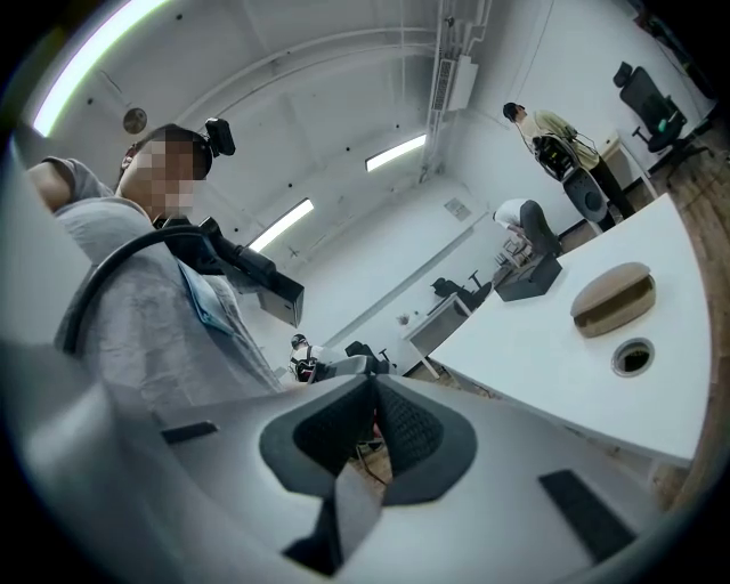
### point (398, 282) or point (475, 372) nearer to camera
point (475, 372)

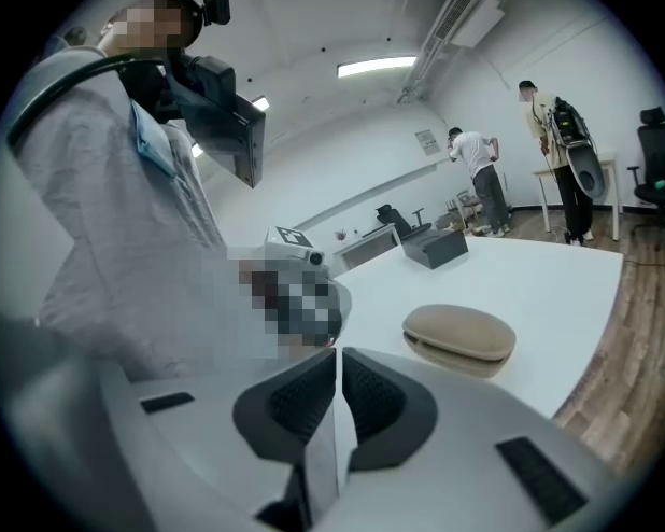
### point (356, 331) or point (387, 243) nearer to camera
point (356, 331)

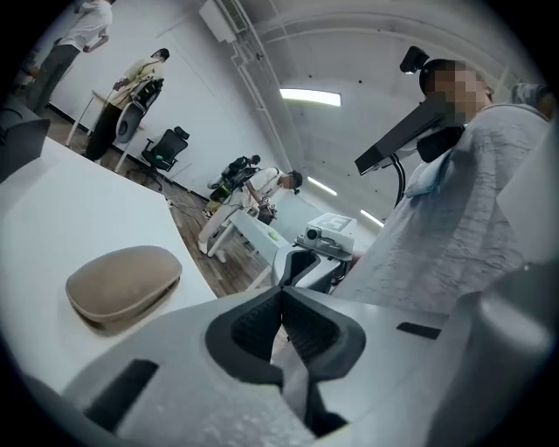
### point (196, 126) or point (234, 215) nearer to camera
point (234, 215)

